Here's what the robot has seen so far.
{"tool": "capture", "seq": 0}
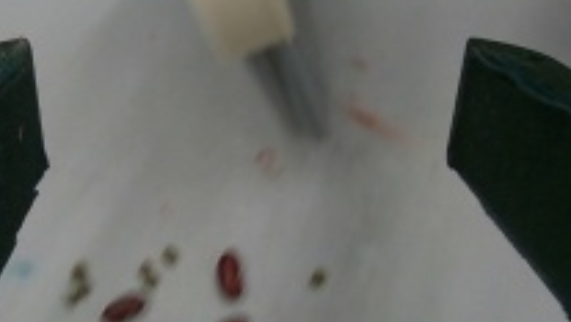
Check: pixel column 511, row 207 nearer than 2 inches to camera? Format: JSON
{"estimate": false}
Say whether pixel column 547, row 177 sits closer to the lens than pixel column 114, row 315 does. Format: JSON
{"estimate": true}
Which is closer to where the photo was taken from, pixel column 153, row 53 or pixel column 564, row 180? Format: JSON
{"estimate": "pixel column 564, row 180"}
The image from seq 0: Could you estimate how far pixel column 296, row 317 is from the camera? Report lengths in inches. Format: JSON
{"estimate_in": 8.4}
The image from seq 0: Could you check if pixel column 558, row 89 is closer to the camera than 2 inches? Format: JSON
{"estimate": false}
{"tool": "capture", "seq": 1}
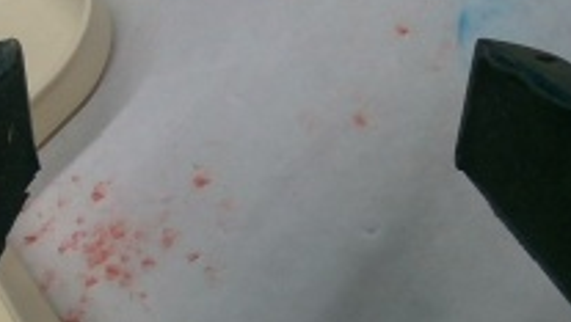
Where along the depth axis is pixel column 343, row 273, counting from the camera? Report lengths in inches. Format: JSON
{"estimate_in": 5.7}
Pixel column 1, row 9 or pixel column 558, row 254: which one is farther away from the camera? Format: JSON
{"estimate": "pixel column 1, row 9"}
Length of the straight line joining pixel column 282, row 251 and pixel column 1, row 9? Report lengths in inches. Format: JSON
{"estimate_in": 6.0}
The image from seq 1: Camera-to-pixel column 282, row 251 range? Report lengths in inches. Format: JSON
{"estimate_in": 6.0}
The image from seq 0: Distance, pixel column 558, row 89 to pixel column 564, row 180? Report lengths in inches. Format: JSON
{"estimate_in": 0.5}
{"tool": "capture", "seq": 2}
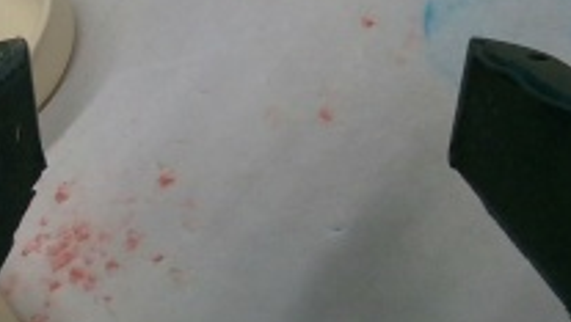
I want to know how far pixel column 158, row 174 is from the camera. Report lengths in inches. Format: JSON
{"estimate_in": 6.4}
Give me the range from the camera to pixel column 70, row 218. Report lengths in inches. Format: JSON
{"estimate_in": 6.5}
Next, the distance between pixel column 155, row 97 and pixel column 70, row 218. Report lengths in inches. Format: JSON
{"estimate_in": 1.7}
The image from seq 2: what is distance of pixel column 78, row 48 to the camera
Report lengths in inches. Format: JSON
{"estimate_in": 7.4}
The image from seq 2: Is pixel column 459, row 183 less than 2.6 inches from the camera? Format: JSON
{"estimate": false}
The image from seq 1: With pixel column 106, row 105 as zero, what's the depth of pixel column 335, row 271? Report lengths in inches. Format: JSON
{"estimate_in": -1.6}
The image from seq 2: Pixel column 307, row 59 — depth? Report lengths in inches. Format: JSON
{"estimate_in": 6.5}
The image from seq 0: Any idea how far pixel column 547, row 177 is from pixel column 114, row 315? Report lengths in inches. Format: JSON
{"estimate_in": 6.6}
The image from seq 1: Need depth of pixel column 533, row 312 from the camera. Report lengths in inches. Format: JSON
{"estimate_in": 5.2}
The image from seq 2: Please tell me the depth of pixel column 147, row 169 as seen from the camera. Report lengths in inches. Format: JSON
{"estimate_in": 6.4}
